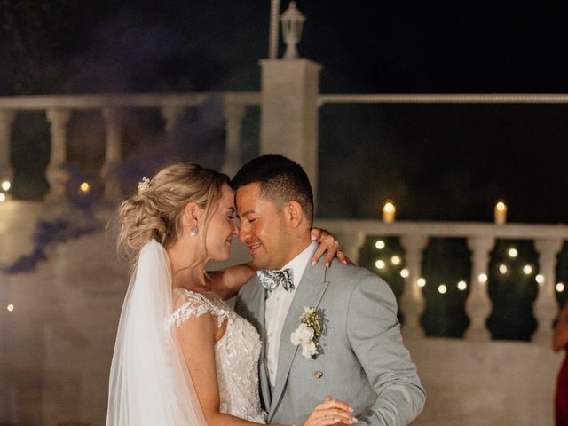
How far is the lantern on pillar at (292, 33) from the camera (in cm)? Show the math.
Opposite edges: (292, 1), (292, 59)
Physical span ~ 33.3 cm
Span in the image = 59 - 1 = 58 px
Focal length ~ 910 px
Depth = focal length * physical span / span in the image = 910 * 33.3 / 58 = 522.5 cm
